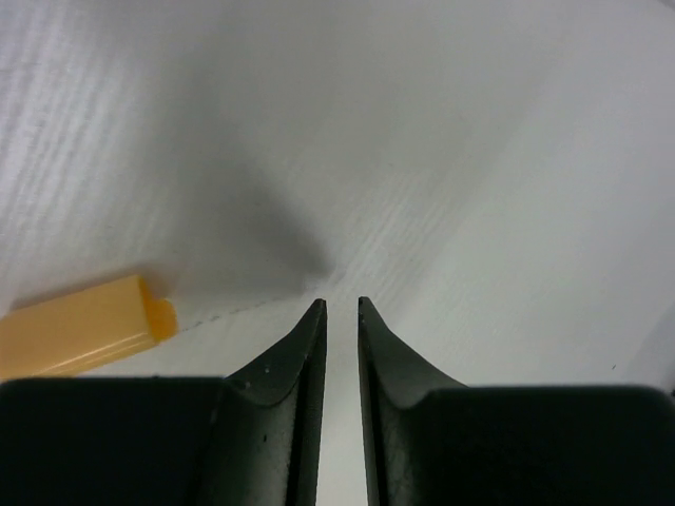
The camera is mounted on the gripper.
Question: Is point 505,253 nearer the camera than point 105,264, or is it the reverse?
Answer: Pretty sure it's point 105,264.

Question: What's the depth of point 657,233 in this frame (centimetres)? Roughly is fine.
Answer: Around 23 cm.

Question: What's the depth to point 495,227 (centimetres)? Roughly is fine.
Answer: I'd say 18 cm.

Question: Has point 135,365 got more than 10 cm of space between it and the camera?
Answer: Yes.

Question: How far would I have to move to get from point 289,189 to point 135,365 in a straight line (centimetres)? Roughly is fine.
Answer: Straight line: 8 cm.

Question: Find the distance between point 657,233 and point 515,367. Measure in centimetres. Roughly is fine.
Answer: I'd say 11 cm.

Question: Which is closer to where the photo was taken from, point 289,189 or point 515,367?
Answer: Should be point 289,189.

